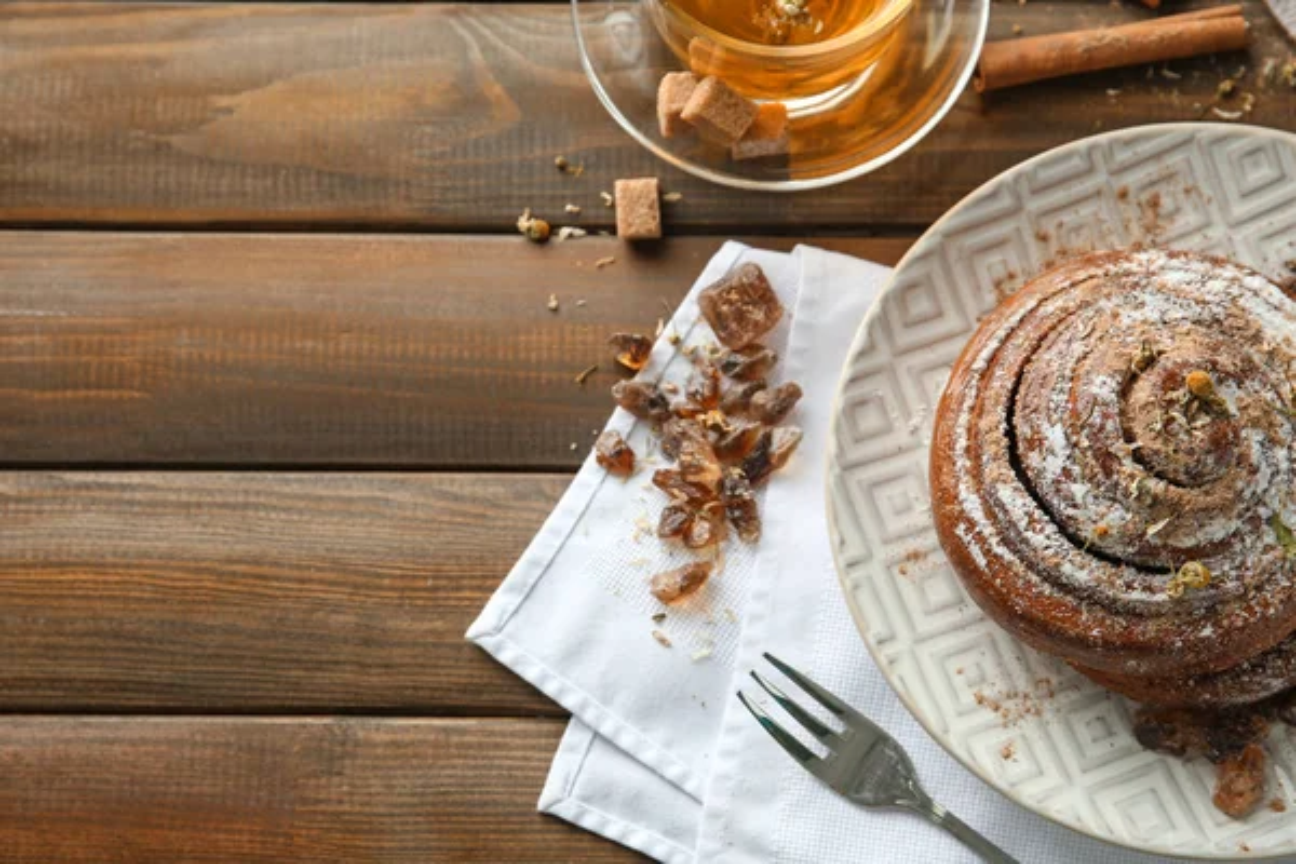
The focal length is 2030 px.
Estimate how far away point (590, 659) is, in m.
0.71
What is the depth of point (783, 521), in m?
0.70
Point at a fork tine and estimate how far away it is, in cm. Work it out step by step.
Location: (798, 711)
Edges: (752, 672), (832, 739)
Span in pixels = sqrt((832 - 752)^2 + (739 - 672)^2) = 104 px
Real span ≈ 3.5 cm
Depth = focal length * real span / span in pixels = 2030 * 3.5 / 104 = 68.3 cm
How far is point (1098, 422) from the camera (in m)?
0.60
